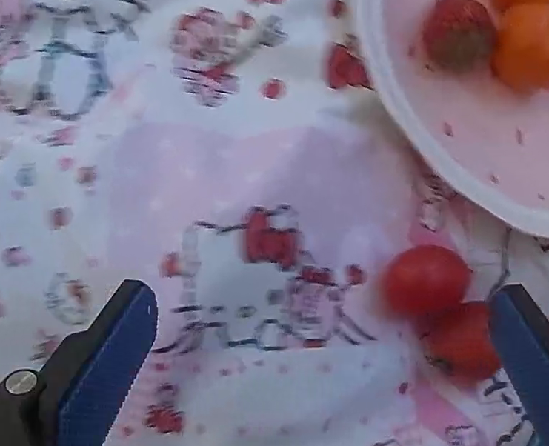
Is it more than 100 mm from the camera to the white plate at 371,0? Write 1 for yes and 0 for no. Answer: 1
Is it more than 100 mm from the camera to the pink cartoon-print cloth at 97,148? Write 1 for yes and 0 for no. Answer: 1
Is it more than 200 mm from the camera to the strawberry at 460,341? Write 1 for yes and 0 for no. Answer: 0
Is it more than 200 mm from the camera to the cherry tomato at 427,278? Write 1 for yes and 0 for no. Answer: 0
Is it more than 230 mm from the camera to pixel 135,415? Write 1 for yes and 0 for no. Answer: 0
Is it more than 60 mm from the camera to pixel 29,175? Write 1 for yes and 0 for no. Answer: 1
